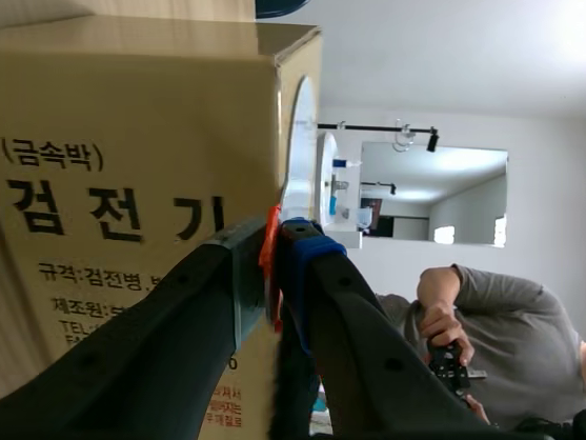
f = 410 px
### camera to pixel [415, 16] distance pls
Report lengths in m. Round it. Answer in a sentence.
The camera sees pixel [415, 16] at a depth of 1.5 metres.

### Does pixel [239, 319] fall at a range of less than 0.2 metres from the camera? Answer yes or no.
yes

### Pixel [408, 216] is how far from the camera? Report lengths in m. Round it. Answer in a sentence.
Along the camera's viewing axis, pixel [408, 216] is 2.6 metres out.

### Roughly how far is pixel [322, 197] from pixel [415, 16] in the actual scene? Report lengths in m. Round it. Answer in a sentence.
The 3D distance between pixel [322, 197] and pixel [415, 16] comes to 1.0 metres.

